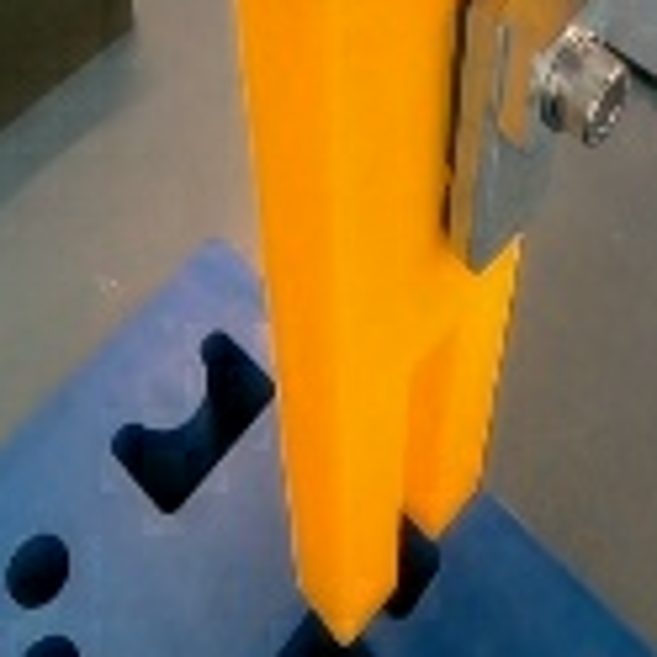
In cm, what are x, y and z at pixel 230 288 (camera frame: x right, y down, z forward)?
(-3.6, -1.1, 30.9)

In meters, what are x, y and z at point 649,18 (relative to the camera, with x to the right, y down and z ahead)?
(0.170, -0.124, 0.429)

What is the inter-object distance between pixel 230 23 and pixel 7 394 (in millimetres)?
198

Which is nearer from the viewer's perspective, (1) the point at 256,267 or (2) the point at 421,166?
(2) the point at 421,166

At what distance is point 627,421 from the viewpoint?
1.104 ft

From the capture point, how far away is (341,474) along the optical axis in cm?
16.9

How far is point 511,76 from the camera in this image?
0.119 meters

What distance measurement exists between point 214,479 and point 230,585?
2.9cm

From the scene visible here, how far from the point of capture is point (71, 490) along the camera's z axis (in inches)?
10.67

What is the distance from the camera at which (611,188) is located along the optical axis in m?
0.398

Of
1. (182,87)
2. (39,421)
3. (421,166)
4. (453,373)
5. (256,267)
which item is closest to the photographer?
(421,166)

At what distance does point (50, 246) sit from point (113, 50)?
4.19 inches

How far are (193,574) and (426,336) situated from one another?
12.3cm

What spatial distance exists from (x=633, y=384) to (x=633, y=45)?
162 mm

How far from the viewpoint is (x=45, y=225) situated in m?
0.392

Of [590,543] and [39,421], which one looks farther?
[590,543]

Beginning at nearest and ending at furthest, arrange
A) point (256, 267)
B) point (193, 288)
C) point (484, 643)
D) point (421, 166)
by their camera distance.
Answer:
point (421, 166) < point (484, 643) < point (193, 288) < point (256, 267)

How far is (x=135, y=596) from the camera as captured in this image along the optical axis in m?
0.254

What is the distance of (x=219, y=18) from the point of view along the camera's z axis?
0.461 meters

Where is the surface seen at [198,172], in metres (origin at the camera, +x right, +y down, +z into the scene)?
(-0.062, -0.057, 0.407)

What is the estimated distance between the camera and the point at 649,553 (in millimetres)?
309

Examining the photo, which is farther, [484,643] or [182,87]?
[182,87]

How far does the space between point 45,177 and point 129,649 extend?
8.55 inches
